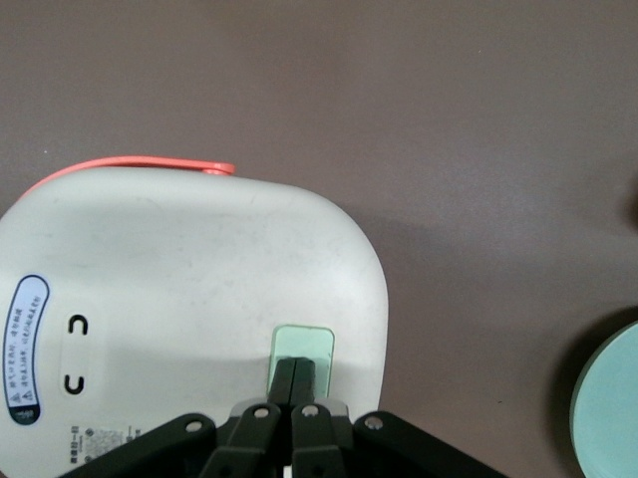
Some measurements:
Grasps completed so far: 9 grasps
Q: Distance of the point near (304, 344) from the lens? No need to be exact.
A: 16 cm.
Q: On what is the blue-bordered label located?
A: The blue-bordered label is on the rounded white object.
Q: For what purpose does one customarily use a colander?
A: A colander is customarily used to drain water from food such as pasta or washed vegetables.
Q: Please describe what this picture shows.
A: A black gripper reaches over a rounded white object with a red strip along its edge, which lies on a brownish-grey surface with a pale turquoise round object partly visible at the right.
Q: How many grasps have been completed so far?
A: So far, 9 grasps have been completed.
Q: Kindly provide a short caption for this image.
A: Black gripper above a rounded white object
